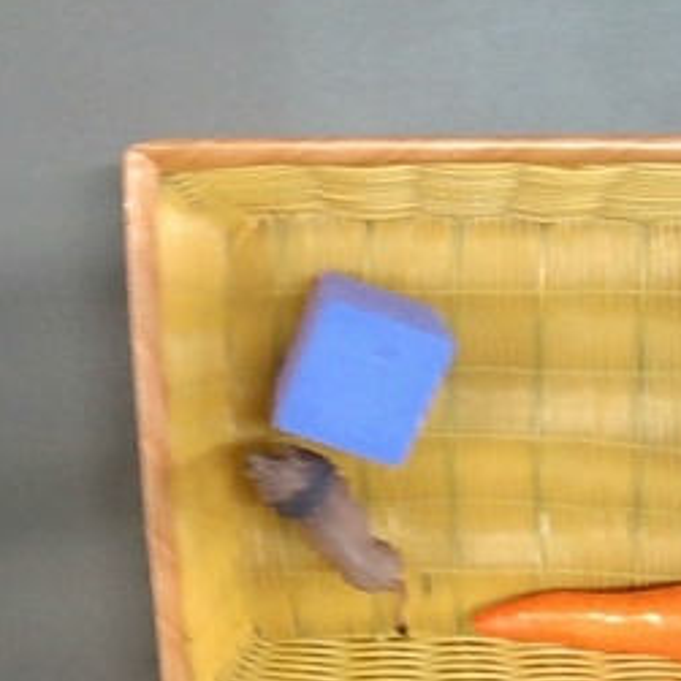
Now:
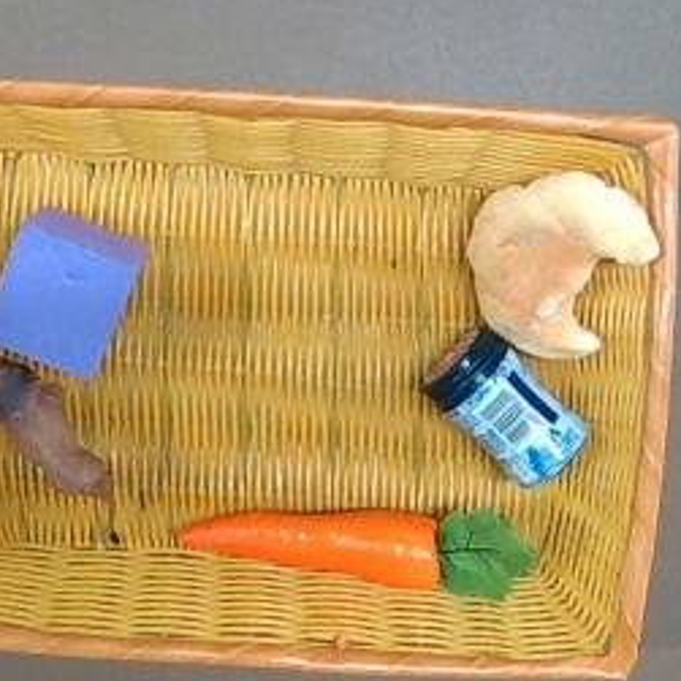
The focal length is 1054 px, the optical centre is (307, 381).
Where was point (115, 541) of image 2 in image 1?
[400, 631]
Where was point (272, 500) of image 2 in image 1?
[573, 577]
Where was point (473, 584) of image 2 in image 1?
out of view
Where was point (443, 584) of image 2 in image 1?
out of view
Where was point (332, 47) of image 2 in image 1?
[633, 74]
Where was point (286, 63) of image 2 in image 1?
[581, 95]
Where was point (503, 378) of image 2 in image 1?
out of view
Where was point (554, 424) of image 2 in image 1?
out of view
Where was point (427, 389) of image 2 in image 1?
out of view
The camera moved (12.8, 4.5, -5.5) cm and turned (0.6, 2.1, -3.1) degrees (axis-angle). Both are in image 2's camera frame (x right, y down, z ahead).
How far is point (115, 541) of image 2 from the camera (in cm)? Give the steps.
Same point in image 1: (400, 631)
Lens distortion: small
With the camera's turn undone = (400, 631) rotated by (-0.6, -2.1, 3.1) degrees = (347, 646)
Disparity in x = 347 - 115 = 232 px
Pixels from centre = 347 - 307 = 40 px
Depth = (focal length · move right - pixels from centre · move ahead) / disparity = (1054 · 12.8 - 40 · (-5.5)) / 232 = (13491.2 - (-220)) / 232 = 13711.2 / 232 = 59.1 cm
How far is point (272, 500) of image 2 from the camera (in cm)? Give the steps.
Same point in image 1: (573, 577)
Lens distortion: small
With the camera's turn undone = (573, 577) rotated by (-0.6, -2.1, 3.1) degrees = (522, 600)
Disparity in x = 522 - 272 = 250 px
Pixels from centre = 522 - 307 = 215 px
Depth = (focal length · move right - pixels from centre · move ahead) / disparity = (1054 · 12.8 - 215 · (-5.5)) / 250 = (13491.2 - (-1182.5)) / 250 = 14673.7 / 250 = 58.7 cm
